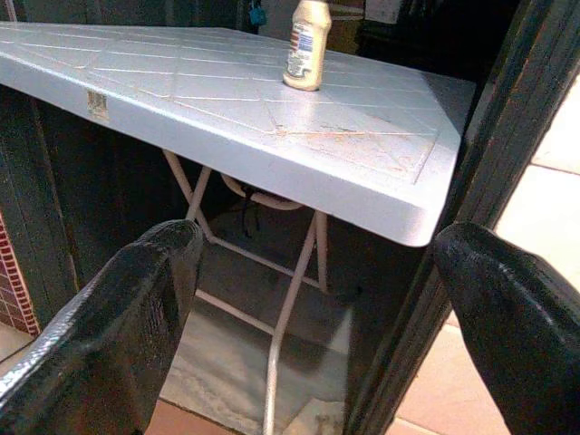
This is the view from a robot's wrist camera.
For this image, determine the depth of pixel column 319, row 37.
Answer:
~0.481 m.
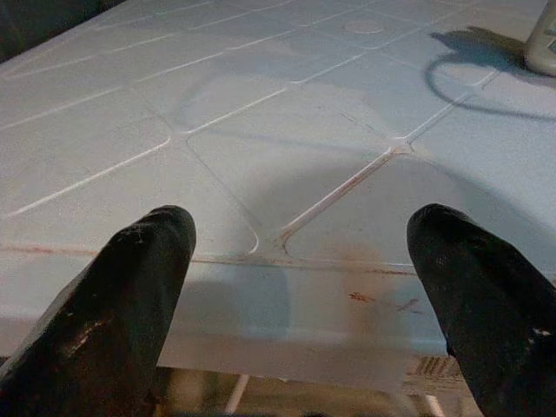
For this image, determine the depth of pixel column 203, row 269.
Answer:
~0.152 m.
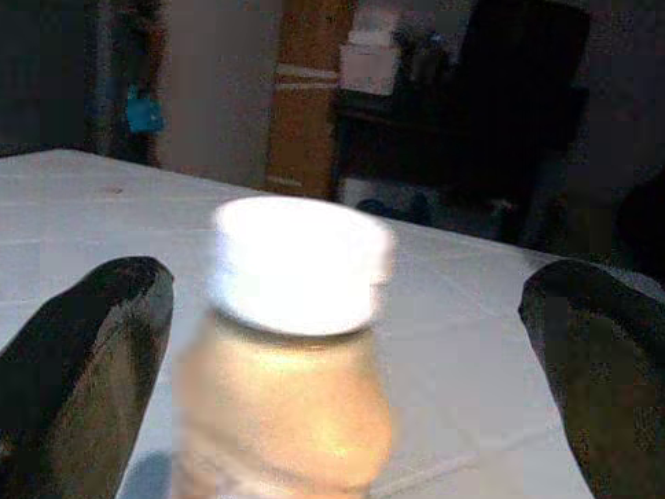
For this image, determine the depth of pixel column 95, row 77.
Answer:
~0.826 m.
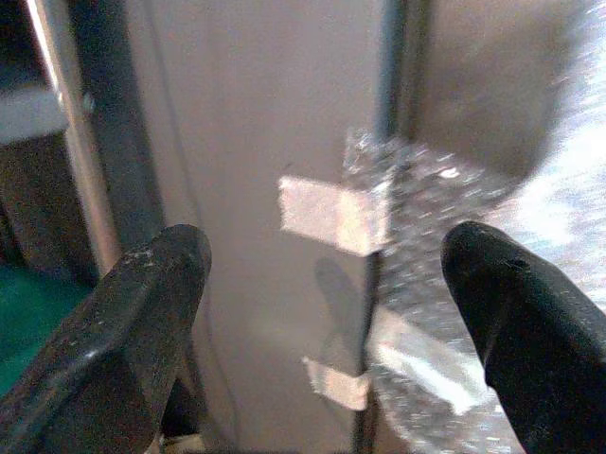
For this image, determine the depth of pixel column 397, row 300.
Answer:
~0.215 m.
